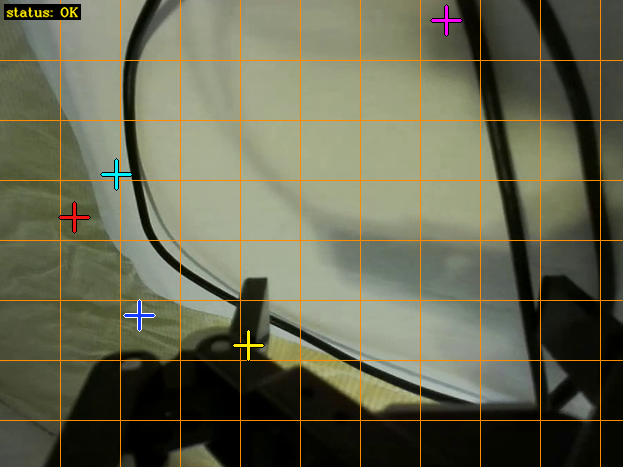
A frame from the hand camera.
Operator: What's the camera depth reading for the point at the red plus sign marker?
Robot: Approx. 26.6 inches
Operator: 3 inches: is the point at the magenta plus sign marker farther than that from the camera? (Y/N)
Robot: Y
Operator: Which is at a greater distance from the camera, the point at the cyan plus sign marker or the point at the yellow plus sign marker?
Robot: The point at the cyan plus sign marker
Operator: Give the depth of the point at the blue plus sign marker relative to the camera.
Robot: Approx. 28.5 inches
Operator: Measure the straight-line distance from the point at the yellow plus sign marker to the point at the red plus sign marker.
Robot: Approx. 25.1 inches
